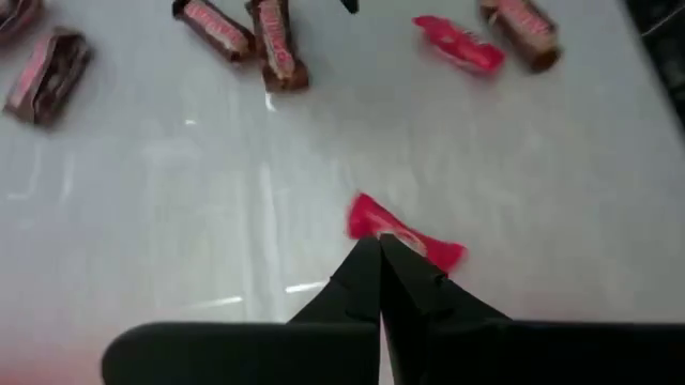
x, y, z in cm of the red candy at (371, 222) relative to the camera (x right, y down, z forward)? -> [2.0, 2.0, 26.3]
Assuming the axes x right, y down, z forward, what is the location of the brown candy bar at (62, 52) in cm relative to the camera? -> [-24.6, -12.5, 29.8]
